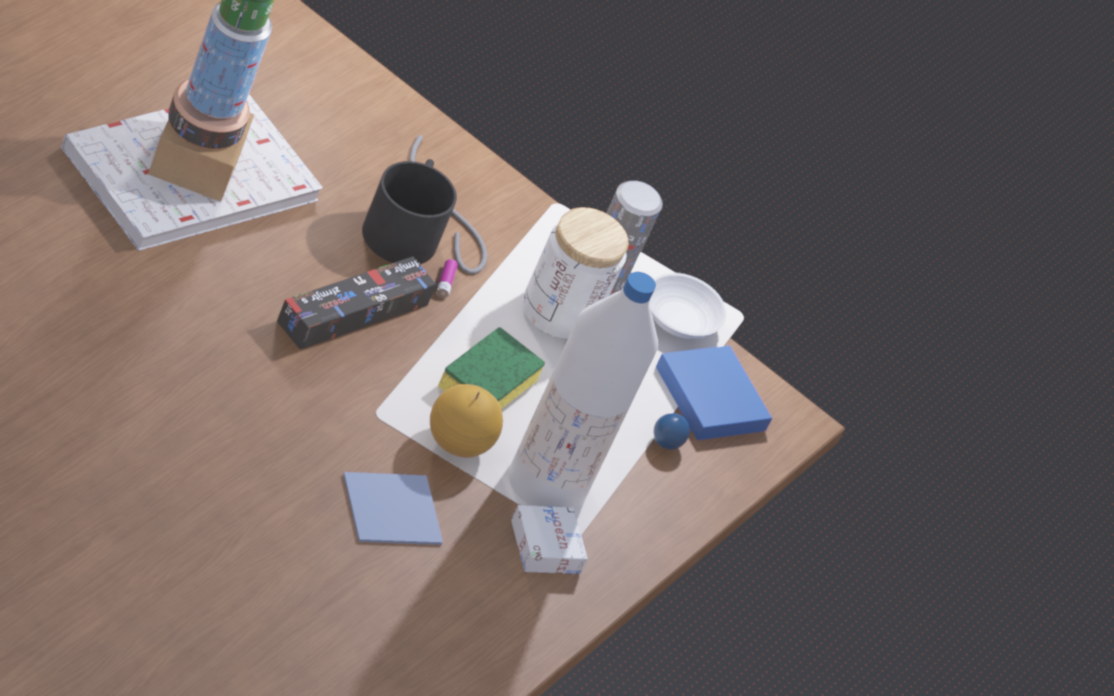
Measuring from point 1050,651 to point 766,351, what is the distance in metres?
0.606

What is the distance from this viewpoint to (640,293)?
3838 millimetres

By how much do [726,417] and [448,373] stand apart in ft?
1.048

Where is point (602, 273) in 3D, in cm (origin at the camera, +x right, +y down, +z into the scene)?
(5.0, -8.1, 414.3)

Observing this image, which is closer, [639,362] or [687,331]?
[639,362]

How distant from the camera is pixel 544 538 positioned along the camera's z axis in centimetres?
396.3

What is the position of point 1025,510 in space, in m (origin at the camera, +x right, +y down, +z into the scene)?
(0.665, 0.230, 5.424)

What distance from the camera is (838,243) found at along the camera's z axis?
569.8 centimetres

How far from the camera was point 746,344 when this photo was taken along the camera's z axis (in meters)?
5.479

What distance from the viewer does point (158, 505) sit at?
12.675 ft

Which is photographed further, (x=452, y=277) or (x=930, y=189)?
(x=930, y=189)

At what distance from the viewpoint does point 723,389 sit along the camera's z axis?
13.804 feet

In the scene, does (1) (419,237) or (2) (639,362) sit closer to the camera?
(2) (639,362)

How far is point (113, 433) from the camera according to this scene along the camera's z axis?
3.911 meters

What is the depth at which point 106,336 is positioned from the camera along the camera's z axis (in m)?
4.002

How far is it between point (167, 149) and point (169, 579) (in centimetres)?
55.5

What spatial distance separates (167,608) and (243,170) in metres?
0.632
